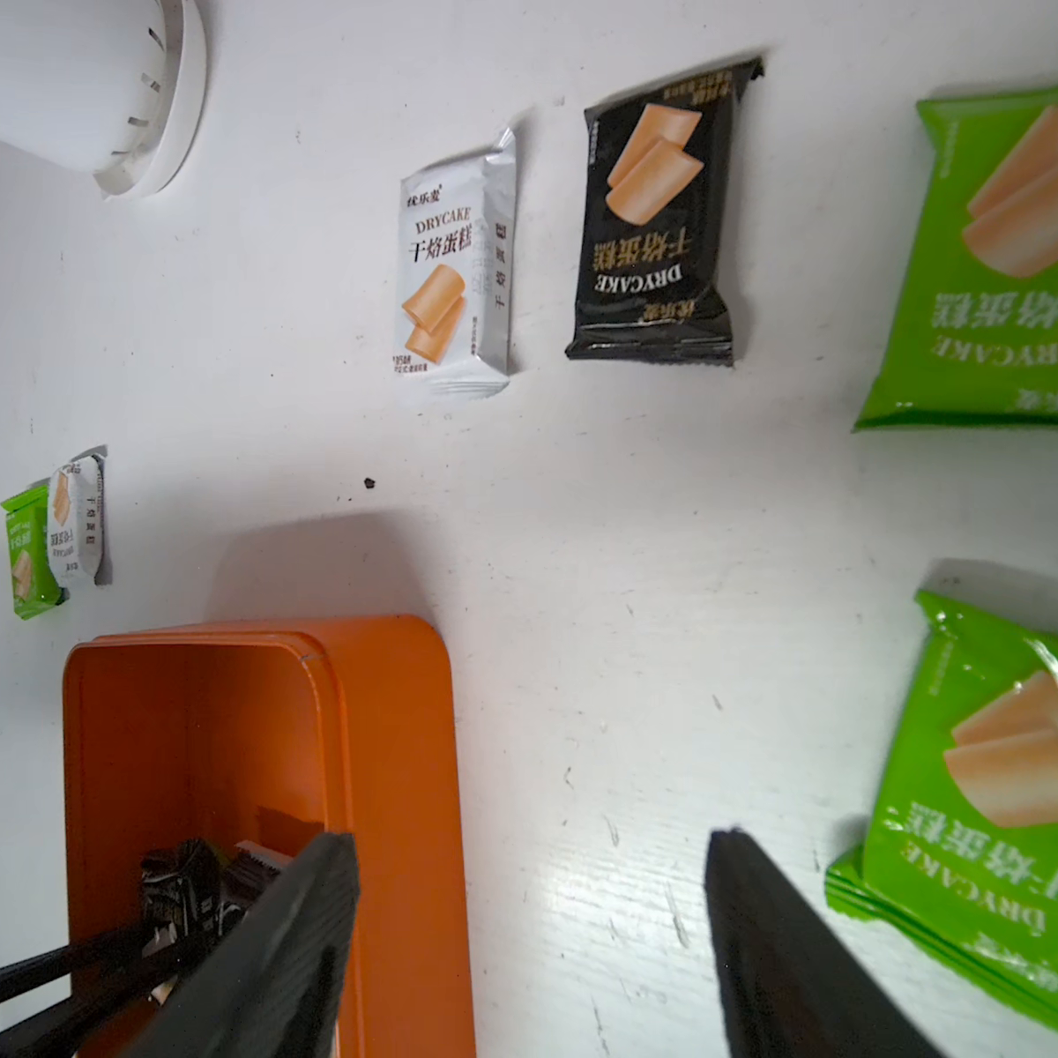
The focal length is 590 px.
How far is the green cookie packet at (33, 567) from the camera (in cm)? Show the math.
Physical size: about 8.3 cm
Edge pixels: (22, 492), (40, 612)
Size in pixels = sqrt((40 - 22)^2 + (612 - 492)^2) = 121 px
Depth = focal length * physical size / size in pixels = 590 * 8.3 / 121 = 40.5 cm
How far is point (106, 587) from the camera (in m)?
0.374
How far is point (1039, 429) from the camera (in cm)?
12.8
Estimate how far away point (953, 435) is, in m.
0.147
